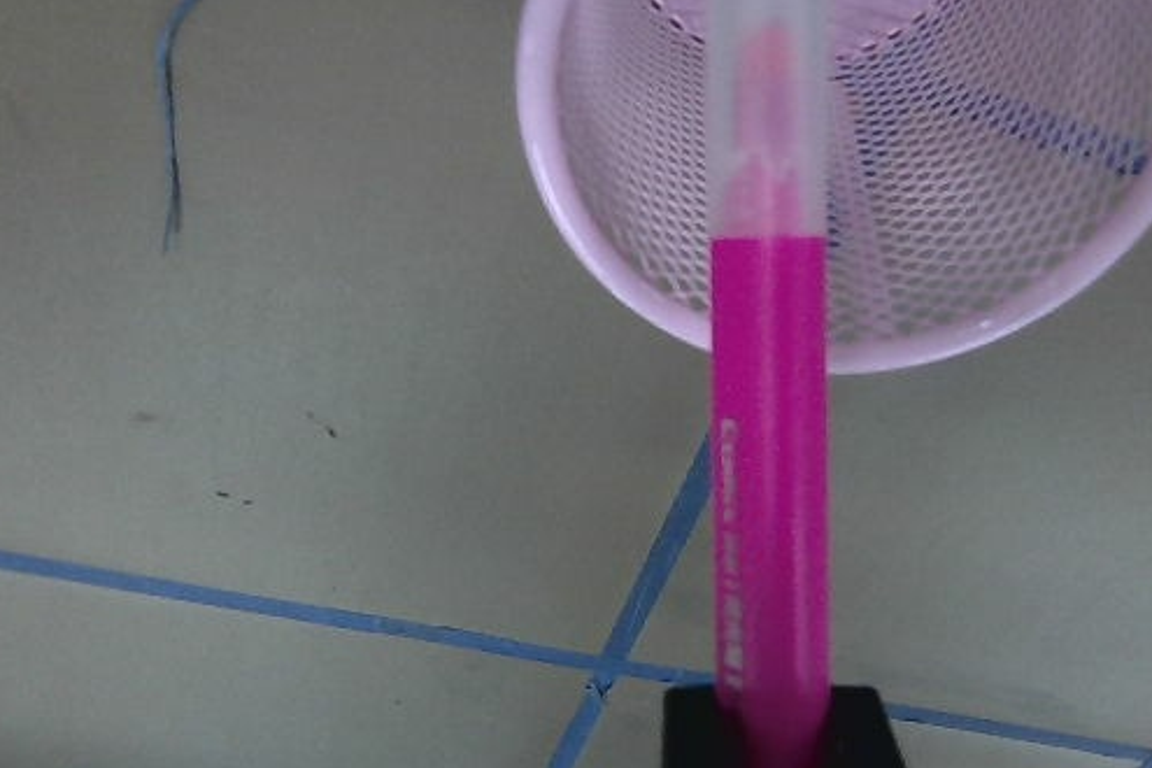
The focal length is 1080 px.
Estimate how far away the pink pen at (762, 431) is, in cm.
14.5
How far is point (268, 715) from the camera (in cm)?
41.3
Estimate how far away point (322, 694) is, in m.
0.40
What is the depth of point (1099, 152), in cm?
15.6
